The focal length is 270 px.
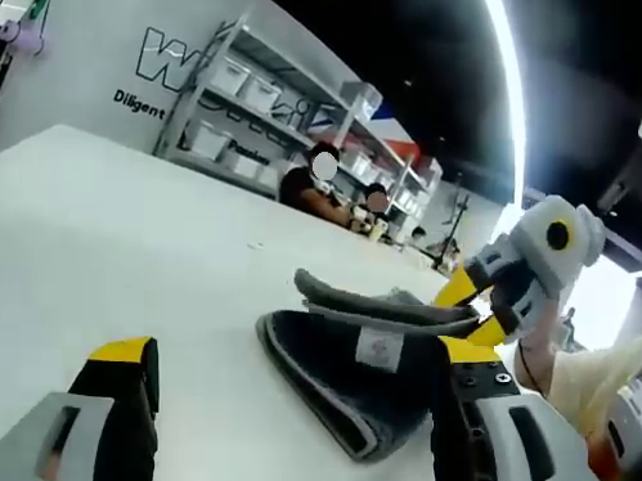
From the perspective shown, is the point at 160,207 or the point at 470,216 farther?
the point at 470,216

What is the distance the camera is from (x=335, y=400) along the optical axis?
0.159m

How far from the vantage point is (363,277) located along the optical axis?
0.634 meters

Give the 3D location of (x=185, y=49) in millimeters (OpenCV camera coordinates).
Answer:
(-1186, -1726, 1794)

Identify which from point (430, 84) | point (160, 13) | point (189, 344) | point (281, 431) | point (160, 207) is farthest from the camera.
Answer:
point (430, 84)

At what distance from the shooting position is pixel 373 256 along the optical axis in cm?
104.4

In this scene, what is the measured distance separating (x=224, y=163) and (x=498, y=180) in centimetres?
508.8

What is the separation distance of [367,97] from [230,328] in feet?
10.368

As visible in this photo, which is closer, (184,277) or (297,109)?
(184,277)

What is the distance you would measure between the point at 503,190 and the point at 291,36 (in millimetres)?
5120

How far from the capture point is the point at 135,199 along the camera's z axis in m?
0.345

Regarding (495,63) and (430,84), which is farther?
(430,84)

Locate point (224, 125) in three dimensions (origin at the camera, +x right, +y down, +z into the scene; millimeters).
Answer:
(-960, -1160, 2454)

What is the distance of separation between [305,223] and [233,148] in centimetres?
204.8

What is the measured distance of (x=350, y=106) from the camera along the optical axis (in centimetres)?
285.3

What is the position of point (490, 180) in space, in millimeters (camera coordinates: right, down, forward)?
(3599, -1168, 4825)

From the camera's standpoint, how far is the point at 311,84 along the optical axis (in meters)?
2.394

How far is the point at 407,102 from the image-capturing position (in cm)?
356.2

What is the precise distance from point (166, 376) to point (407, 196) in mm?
4483

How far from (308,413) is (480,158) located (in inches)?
206.22

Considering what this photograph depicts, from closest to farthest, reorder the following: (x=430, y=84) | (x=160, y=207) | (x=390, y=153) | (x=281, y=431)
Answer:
(x=281, y=431)
(x=160, y=207)
(x=430, y=84)
(x=390, y=153)

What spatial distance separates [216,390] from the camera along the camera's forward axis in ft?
0.460

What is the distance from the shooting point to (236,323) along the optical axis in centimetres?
22.1
